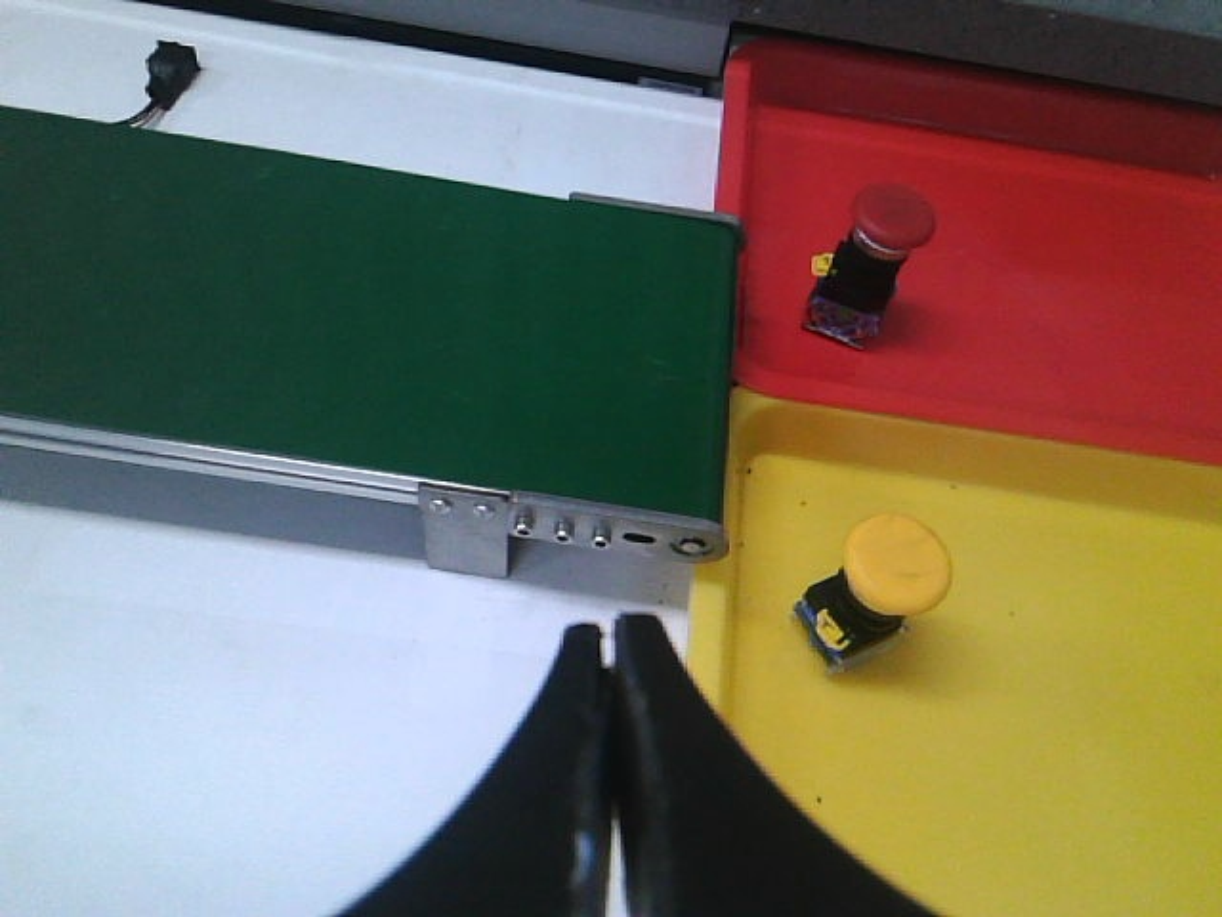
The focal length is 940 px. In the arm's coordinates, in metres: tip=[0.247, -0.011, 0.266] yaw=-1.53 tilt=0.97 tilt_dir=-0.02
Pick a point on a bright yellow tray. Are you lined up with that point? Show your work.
Bright yellow tray: pixel (1020, 763)
Spot straight below the gripper: below the image
Offset right in the image ≈ 0.174 m
Offset up in the image ≈ 0.066 m
Image right, in the arm's axes = (cos(yaw), sin(yaw)) = (cos(-1.53), sin(-1.53)) = (0.041, -0.999)
Image up, in the arm's axes = (-sin(yaw), cos(yaw)) = (0.999, 0.041)
Move = offset right × image right + offset up × image up = 0.174 × (0.041, -0.999) + 0.066 × (0.999, 0.041) = (0.073, -0.171) m
New position = tip + move = (0.247, -0.011) + (0.073, -0.171) = (0.320, -0.182) m
Distance to move = √(0.073² + (-0.171)²) = 0.186 m
Lined up (within 0.02 m)? 0.186 ≥ 0.02, so no
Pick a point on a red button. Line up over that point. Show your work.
Red button: pixel (892, 214)
Spot straight below the gripper: below the image
Offset right in the image ≈ 0.135 m
Offset up in the image ≈ 0.275 m
Image right, in the arm's axes = (cos(yaw), sin(yaw)) = (cos(-1.53), sin(-1.53)) = (0.041, -0.999)
Image up, in the arm's axes = (-sin(yaw), cos(yaw)) = (0.999, 0.041)
Move = offset right × image right + offset up × image up = 0.135 × (0.041, -0.999) + 0.275 × (0.999, 0.041) = (0.280, -0.124) m
New position = tip + move = (0.247, -0.011) + (0.280, -0.124) = (0.527, -0.135) m
Distance to move = √(0.280² + (-0.124)²) = 0.306 m
Lined up already (within 0.02 m)? 0.306 ≥ 0.02, so no
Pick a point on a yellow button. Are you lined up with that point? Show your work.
Yellow button: pixel (898, 564)
Spot straight below the gripper: below the image
Offset right in the image ≈ 0.110 m
Offset up in the image ≈ 0.110 m
Image right, in the arm's axes = (cos(yaw), sin(yaw)) = (cos(-1.53), sin(-1.53)) = (0.041, -0.999)
Image up, in the arm's axes = (-sin(yaw), cos(yaw)) = (0.999, 0.041)
Move = offset right × image right + offset up × image up = 0.110 × (0.041, -0.999) + 0.110 × (0.999, 0.041) = (0.114, -0.105) m
New position = tip + move = (0.247, -0.011) + (0.114, -0.105) = (0.361, -0.116) m
Distance to move = √(0.114² + (-0.105)²) = 0.155 m
Lined up (within 0.02 m)? 0.155 ≥ 0.02, so no
